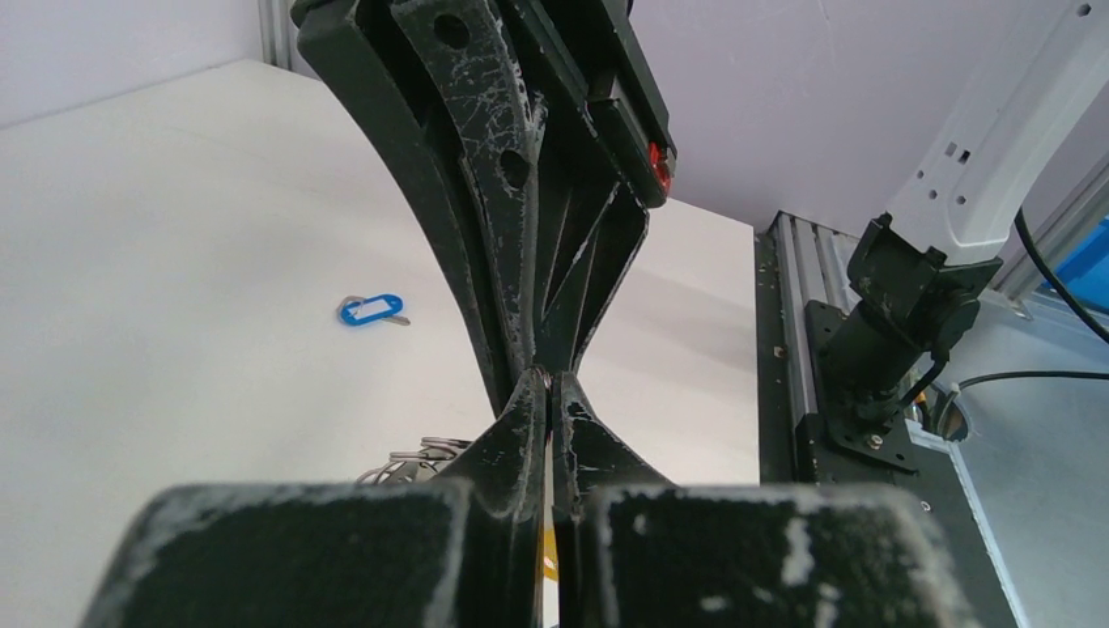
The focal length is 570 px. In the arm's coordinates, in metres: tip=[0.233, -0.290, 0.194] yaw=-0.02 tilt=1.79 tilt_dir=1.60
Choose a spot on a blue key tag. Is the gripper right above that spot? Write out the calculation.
Blue key tag: pixel (373, 309)
Spot straight below the gripper: below the image
Gap right in the image ≈ -0.102 m
Gap up in the image ≈ 0.231 m
Image right, in the arm's axes = (cos(yaw), sin(yaw)) = (cos(-0.02), sin(-0.02)) = (1.000, -0.020)
Image up, in the arm's axes = (-sin(yaw), cos(yaw)) = (0.020, 1.000)
Move = gap right · image right + gap up · image up = -0.102 · (1.000, -0.020) + 0.231 · (0.020, 1.000) = (-0.097, 0.233) m
New position = tip + move = (0.233, -0.290) + (-0.097, 0.233) = (0.136, -0.057) m
Length of the move = √((-0.097)² + 0.233²) = 0.252 m
Lined up (within 0.02 m)? 0.252 ≥ 0.02, so no
